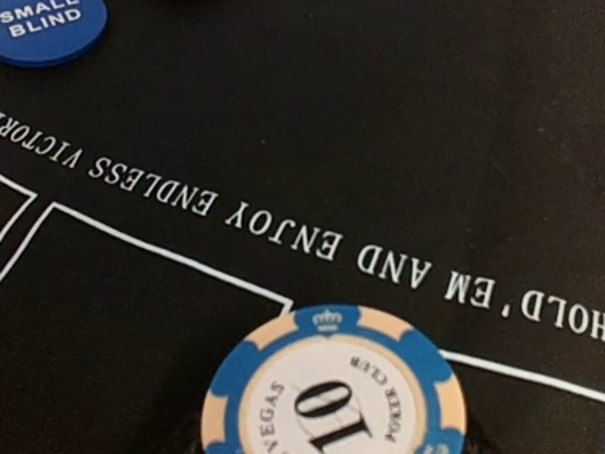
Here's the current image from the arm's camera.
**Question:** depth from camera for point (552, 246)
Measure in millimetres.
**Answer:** Around 123 mm.

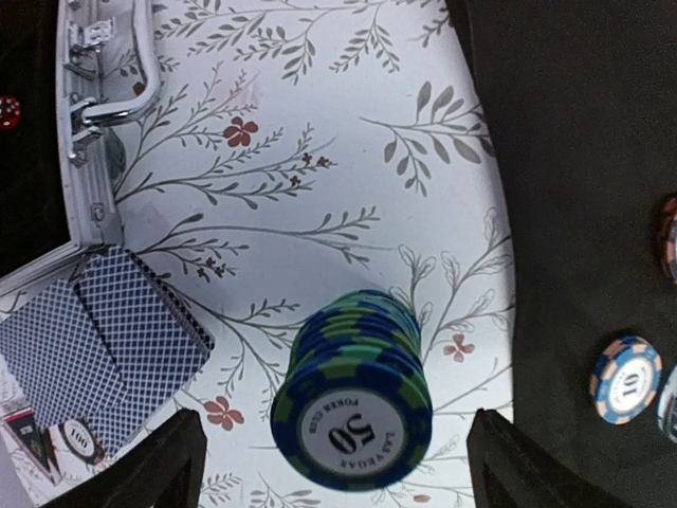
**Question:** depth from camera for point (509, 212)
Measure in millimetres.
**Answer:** Around 126 mm.

